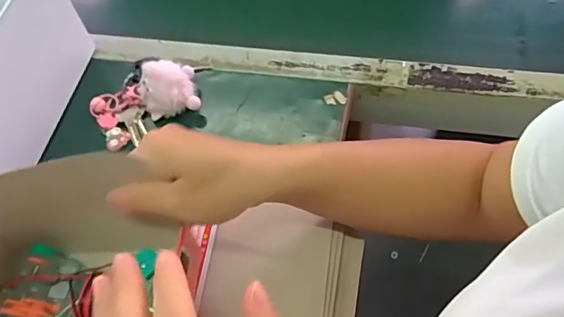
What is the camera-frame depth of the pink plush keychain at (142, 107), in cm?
49.5
